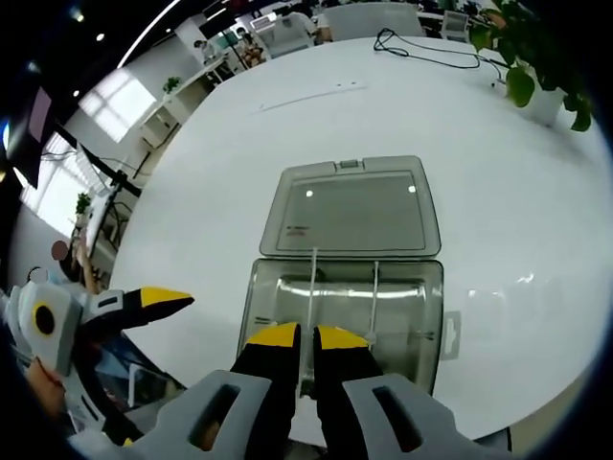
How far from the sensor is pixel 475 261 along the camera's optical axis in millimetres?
147

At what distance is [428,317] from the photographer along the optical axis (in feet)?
0.445

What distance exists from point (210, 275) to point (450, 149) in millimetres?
369

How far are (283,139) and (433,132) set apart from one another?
0.243 meters

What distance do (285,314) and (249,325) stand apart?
0.044m

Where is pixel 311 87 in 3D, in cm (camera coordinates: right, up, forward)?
(1.1, 34.8, 38.9)

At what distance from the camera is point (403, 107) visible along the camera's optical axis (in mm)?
263

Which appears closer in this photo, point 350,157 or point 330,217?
point 330,217

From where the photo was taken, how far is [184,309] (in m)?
0.244

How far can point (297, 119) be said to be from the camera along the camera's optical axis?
13.26 inches

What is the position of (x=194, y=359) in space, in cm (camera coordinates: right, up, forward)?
(-15.0, -16.8, 20.3)

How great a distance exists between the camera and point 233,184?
315mm

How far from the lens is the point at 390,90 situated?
296 millimetres

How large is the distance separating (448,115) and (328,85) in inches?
10.76

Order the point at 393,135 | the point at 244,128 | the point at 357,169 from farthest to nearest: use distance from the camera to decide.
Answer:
the point at 244,128
the point at 393,135
the point at 357,169

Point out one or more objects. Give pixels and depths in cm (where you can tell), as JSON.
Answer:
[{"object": "thin clear divider", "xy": [313, 292]}, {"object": "tray", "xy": [426, 315], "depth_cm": 14.2}]

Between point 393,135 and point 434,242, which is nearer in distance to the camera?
point 434,242

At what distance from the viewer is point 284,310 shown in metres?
0.196
